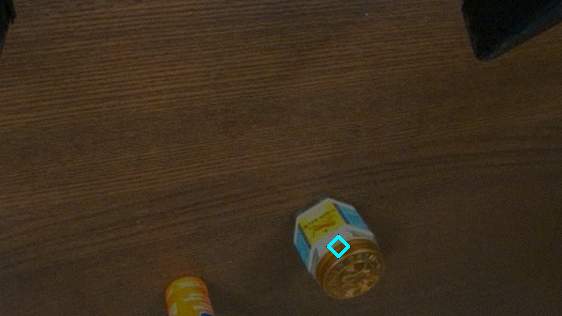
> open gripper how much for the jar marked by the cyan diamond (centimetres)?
That'd be about 4.2 centimetres.
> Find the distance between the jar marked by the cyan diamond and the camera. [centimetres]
The jar marked by the cyan diamond sits about 26.3 centimetres away.
